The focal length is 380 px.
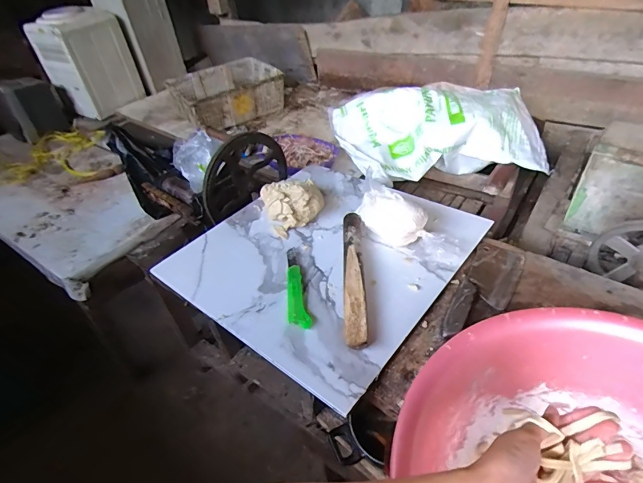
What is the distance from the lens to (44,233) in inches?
52.54

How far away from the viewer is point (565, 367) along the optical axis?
1.543 feet

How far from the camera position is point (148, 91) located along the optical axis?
2177mm

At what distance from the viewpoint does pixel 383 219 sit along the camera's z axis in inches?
28.83

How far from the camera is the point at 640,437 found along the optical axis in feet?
1.470

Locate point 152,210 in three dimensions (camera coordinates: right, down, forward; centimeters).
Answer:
(-57.3, -10.5, 131.3)

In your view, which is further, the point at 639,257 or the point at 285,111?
the point at 285,111

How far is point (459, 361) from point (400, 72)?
163.1 centimetres

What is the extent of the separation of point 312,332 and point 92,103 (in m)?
2.140

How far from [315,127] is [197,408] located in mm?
1239

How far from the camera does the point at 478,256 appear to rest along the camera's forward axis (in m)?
0.701

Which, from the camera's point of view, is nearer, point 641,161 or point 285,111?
point 641,161

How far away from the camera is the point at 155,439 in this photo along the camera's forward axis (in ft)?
4.706

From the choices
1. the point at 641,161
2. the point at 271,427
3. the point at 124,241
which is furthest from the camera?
the point at 271,427

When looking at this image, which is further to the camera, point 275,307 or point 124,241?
point 124,241

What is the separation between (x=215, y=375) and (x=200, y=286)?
0.904 meters

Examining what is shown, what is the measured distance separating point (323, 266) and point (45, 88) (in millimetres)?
1961

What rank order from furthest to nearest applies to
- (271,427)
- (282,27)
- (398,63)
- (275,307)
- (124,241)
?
1. (282,27)
2. (398,63)
3. (271,427)
4. (124,241)
5. (275,307)

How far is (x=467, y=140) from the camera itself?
1.233 meters

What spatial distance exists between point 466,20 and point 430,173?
2.169 ft

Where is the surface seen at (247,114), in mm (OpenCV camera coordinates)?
(-339, -582, 1770)

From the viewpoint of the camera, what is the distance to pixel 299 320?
627mm

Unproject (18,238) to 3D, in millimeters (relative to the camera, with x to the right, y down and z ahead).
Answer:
(-1025, -8, 1314)
